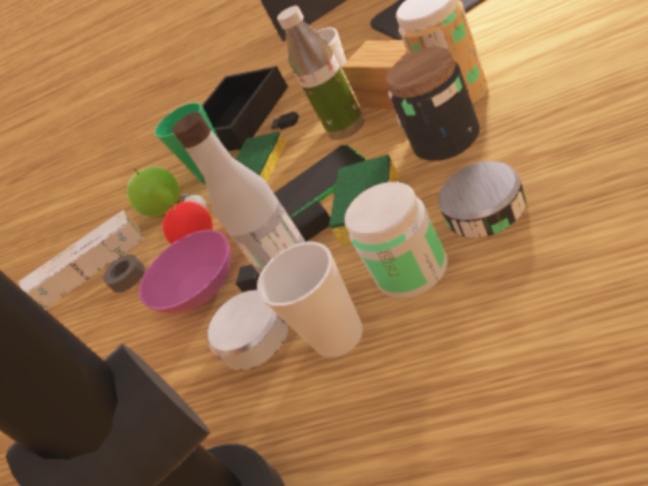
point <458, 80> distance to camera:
27.1 in
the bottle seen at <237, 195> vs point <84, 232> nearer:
the bottle seen at <237, 195>
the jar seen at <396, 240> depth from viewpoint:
22.1 in
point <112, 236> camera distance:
35.4 in
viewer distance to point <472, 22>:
37.3 in
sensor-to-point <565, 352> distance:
19.6 in
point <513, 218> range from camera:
24.1 in
